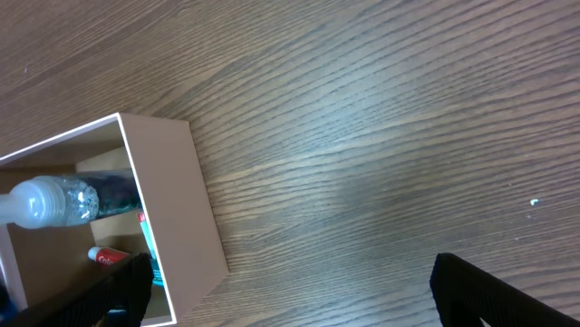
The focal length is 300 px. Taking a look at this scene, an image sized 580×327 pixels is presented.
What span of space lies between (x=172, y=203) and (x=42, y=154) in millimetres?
160

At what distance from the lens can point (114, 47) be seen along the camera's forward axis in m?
0.37

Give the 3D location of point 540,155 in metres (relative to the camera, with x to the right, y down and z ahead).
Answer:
(0.228, -0.006, 0.262)

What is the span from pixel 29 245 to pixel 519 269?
49.9 cm

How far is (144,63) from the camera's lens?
0.36 meters

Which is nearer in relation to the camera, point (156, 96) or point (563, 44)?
point (563, 44)

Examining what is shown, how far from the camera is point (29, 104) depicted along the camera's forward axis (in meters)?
0.41

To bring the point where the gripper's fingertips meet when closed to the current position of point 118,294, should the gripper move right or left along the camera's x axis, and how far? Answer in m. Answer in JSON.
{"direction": "left", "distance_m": 0.045}

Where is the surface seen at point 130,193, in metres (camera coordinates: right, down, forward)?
(-0.171, 0.035, 0.320)

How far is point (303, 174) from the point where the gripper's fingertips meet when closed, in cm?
22.5

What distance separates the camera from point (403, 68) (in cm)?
28.8

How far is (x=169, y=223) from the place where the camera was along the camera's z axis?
0.27 metres

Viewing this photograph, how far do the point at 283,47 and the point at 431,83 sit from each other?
0.509 feet

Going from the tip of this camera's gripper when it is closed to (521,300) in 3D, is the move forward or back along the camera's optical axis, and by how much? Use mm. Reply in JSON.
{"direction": "back", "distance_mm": 32}

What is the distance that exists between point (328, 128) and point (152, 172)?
0.18m

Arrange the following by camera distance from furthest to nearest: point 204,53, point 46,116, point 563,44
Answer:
point 46,116
point 204,53
point 563,44

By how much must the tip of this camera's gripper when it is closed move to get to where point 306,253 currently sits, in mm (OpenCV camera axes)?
(21, 65, 226)

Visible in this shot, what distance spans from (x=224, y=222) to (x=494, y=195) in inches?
10.99

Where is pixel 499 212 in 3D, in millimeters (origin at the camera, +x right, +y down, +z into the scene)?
(199, 47, 272)

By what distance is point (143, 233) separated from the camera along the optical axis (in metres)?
0.37

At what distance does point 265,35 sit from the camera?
32.1 cm

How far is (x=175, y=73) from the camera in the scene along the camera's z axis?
0.35m

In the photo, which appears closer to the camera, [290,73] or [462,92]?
[462,92]

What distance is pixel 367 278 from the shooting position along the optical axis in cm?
30.5

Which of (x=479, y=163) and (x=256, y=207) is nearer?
(x=479, y=163)

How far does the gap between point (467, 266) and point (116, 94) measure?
0.41 m

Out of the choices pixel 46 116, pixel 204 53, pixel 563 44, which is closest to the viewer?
pixel 563 44
